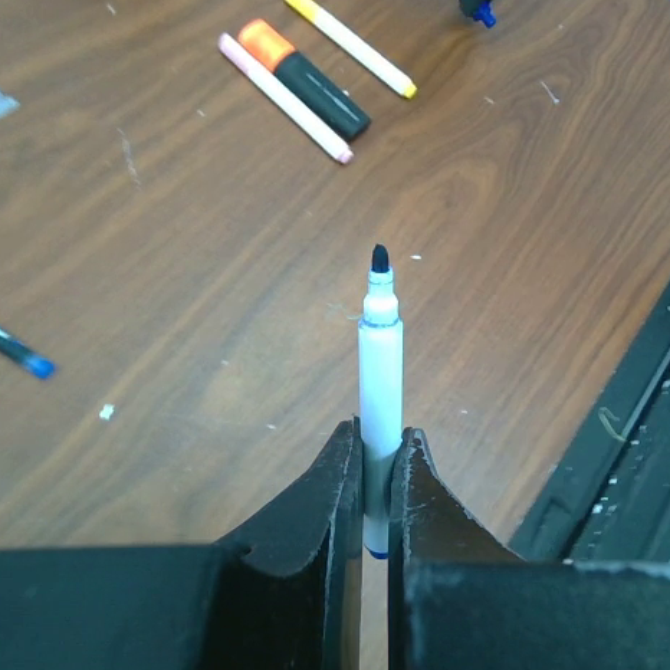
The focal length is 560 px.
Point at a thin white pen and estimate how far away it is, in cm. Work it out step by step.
Pixel: (328, 140)
Edges: (219, 37), (349, 160)
Apparent span = sqrt((349 - 219)**2 + (160 - 37)**2) = 179 px
Real span ~ 12.7 cm
Depth = focal length * real span / apparent span = 560 * 12.7 / 179 = 39.7 cm
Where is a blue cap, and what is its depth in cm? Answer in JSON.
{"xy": [38, 365], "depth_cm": 29.5}
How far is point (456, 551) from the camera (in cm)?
7.6
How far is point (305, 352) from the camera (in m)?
0.345
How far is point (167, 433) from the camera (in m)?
0.309
